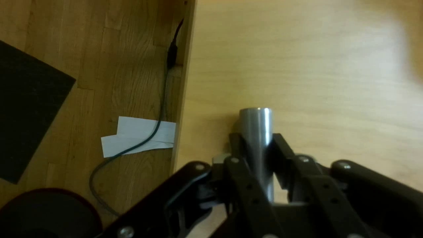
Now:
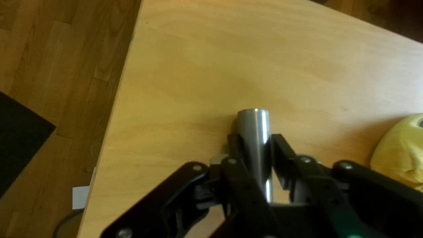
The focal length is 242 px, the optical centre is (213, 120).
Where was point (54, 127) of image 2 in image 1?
[74, 80]
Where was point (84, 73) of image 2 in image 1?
[95, 23]
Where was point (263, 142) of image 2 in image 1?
moved
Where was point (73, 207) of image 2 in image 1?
[104, 156]
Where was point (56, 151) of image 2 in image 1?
[80, 103]
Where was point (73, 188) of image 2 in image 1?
[101, 138]
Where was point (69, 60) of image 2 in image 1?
[78, 11]
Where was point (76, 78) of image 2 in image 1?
[88, 29]
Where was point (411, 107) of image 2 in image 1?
out of view
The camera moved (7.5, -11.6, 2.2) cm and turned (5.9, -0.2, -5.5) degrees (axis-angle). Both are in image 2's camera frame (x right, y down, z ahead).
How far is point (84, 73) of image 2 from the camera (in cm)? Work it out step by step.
Match in image 1: (95, 23)
Lens distortion: small
Corrected for the turn = (95, 23) rotated by (-5.9, 0.2, 5.5) degrees = (109, 41)
Parallax in y = 41 - 73 = -32 px
Pixels from centre = 41 - 120 = -79 px
Depth = (focal length × move down - pixels from centre × move ahead) / parallax = (242 × (-11.6) - (-79) × 2.2) / (-32) = (-2807.2 - (-173.8)) / (-32) = -2633.4 / (-32) = 82.3 cm
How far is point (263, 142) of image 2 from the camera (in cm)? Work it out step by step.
Match in image 1: it moved, so can't triangulate
Depth by eye ≈ 15.5 cm
